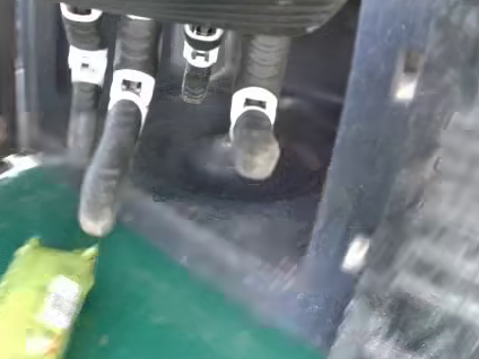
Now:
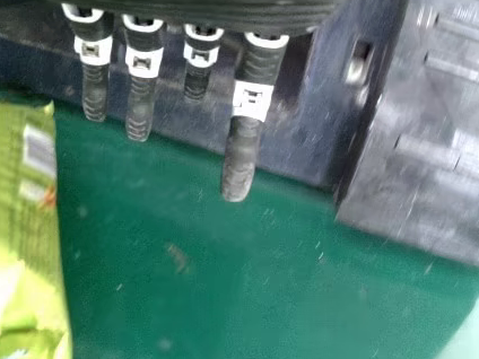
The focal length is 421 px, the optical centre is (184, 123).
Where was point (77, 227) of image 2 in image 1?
[93, 353]
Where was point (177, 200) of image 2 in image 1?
[185, 342]
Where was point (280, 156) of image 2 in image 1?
[289, 316]
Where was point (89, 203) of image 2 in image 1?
[112, 332]
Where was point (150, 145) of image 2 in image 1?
[184, 278]
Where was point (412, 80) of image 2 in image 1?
[394, 296]
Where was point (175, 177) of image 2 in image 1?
[192, 318]
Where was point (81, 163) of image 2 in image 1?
[118, 290]
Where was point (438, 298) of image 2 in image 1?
out of view
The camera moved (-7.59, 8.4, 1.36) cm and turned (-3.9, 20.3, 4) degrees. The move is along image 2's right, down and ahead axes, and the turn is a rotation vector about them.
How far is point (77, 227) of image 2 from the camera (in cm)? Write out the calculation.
Match in image 1: (93, 353)
Lens distortion: too large to triangulate
Depth: about 20.4 cm
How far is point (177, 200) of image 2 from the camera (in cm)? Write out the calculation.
Match in image 1: (185, 342)
Lens distortion: too large to triangulate
Depth: about 23.4 cm
